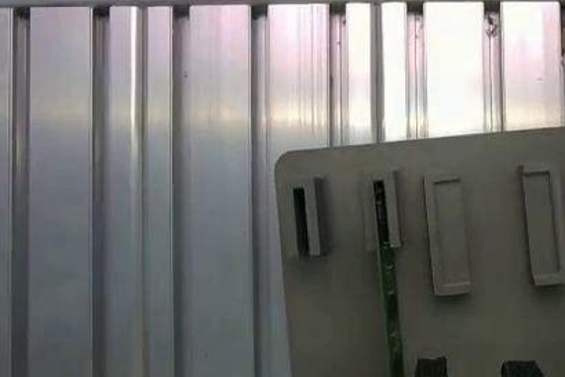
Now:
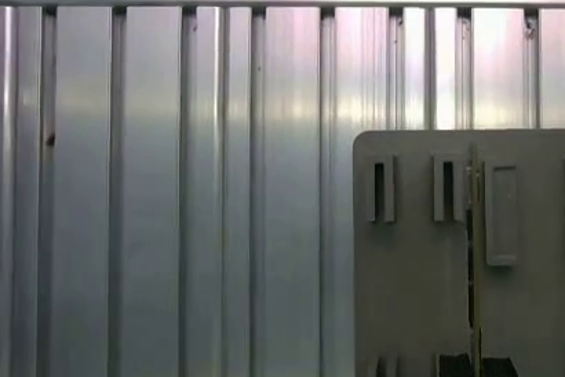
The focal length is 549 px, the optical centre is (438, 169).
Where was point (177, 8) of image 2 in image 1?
[87, 9]
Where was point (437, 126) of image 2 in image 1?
[385, 134]
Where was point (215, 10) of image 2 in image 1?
[131, 10]
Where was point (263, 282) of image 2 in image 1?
[190, 316]
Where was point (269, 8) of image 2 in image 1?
[193, 7]
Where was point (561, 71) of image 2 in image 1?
[527, 70]
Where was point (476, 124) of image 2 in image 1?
[429, 131]
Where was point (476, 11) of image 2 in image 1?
[428, 6]
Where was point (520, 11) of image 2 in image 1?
[479, 5]
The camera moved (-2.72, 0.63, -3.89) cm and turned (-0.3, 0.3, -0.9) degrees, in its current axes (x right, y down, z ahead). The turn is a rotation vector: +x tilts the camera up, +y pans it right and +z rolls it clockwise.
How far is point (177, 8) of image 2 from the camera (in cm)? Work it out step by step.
In image 1: (87, 9)
Lens distortion: small
Corrected for the turn = (87, 9) rotated by (0.3, -0.3, 0.9) degrees = (85, 0)
Disparity in x = 85 - 177 = -92 px
Pixels from centre = 85 - 438 = -353 px
Depth = (focal length × move right - pixels from centre × move ahead) / disparity = (549 × (-2.72) - (-353) × (-3.89)) / (-92) = (-1493.28 - 1373.17) / (-92) = -2866.45 / (-92) = 31.2 cm
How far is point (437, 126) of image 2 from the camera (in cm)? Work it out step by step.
In image 1: (385, 134)
Lens distortion: small
Corrected for the turn = (385, 134) rotated by (0.3, -0.3, 0.9) degrees = (383, 130)
Disparity in x = 383 - 437 = -54 px
Pixels from centre = 383 - 438 = -55 px
Depth = (focal length × move right - pixels from centre × move ahead) / disparity = (549 × (-2.72) - (-55) × (-3.89)) / (-54) = (-1493.28 - 213.95) / (-54) = -1707.23 / (-54) = 31.6 cm
